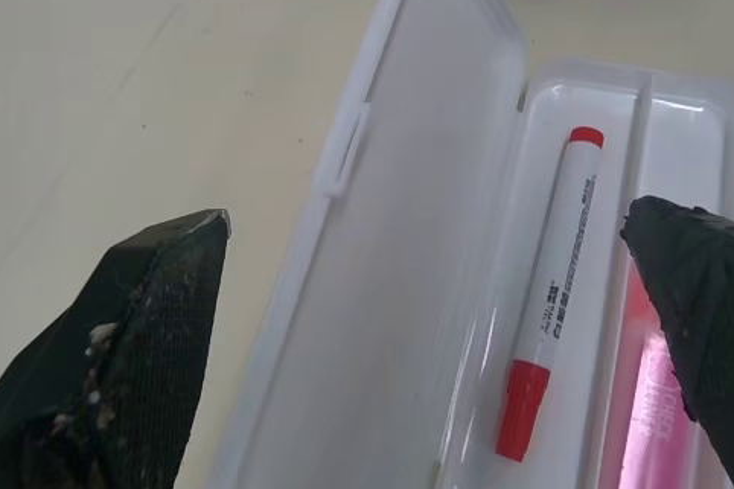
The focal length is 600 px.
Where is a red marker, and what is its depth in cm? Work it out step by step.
Position in the image: (541, 326)
Edges: (509, 457), (592, 129)
Apparent size = √((592 − 509)² + (457 − 129)²) = 338 px
Real size ≈ 12.1 cm
Depth = focal length × real size ÷ apparent size = 600 × 12.1 ÷ 338 = 21.5 cm
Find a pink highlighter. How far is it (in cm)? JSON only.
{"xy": [652, 486], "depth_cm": 17.7}
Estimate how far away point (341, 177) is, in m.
0.134
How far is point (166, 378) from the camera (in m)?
0.074
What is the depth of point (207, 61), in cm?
30.1
